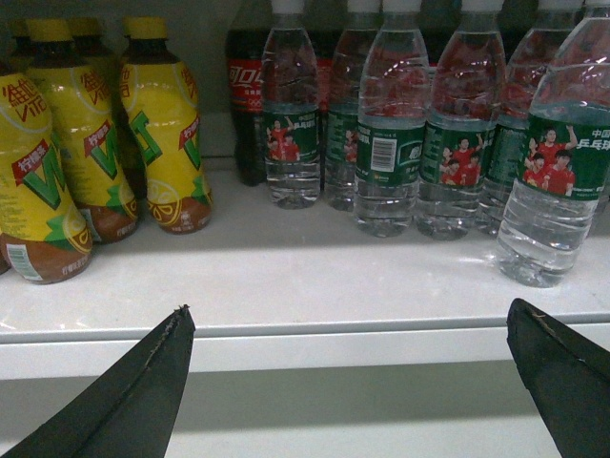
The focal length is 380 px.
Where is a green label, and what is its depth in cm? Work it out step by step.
Position in the image: (388, 152)
Endpoints: (358, 154), (419, 156)
Span in the image = sqrt((419 - 358)^2 + (156 - 154)^2) = 61 px
Physical span: about 5.9 cm
Distance from the camera = focal length * physical span / span in the image = 380 * 5.9 / 61 = 36.8 cm
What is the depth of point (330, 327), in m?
0.296
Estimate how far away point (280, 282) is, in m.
0.341
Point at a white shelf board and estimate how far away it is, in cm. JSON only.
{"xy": [287, 288], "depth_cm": 33.3}
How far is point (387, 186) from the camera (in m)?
0.371
